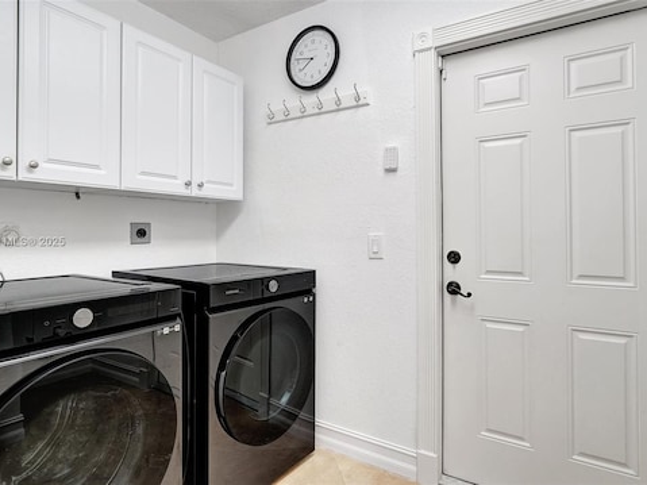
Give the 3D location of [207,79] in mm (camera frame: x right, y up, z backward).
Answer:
(-596, 837, -2122)

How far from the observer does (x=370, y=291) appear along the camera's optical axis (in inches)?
80.5

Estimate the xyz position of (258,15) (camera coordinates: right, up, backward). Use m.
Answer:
(-0.36, 1.26, -2.29)

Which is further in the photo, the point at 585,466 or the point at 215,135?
the point at 215,135

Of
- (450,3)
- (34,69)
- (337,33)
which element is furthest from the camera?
(337,33)

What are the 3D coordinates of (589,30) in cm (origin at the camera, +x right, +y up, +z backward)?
(102, 82, -159)

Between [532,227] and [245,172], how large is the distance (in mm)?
1581

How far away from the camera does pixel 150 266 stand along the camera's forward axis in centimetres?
227

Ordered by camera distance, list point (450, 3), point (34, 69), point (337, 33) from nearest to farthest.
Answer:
point (34, 69) < point (450, 3) < point (337, 33)

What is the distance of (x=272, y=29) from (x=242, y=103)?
46 centimetres

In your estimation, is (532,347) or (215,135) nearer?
(532,347)

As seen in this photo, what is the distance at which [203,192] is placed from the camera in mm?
2130

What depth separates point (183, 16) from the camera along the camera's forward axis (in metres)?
2.30

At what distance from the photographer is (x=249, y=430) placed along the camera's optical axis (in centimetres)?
176

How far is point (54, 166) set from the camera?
5.12 feet

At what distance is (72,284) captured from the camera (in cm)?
161

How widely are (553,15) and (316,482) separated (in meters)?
2.19

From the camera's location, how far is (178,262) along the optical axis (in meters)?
2.42

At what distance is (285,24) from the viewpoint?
2313mm

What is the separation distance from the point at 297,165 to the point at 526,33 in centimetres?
121

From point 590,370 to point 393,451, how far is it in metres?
0.94

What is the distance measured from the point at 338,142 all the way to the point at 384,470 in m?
1.63

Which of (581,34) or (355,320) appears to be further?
(355,320)
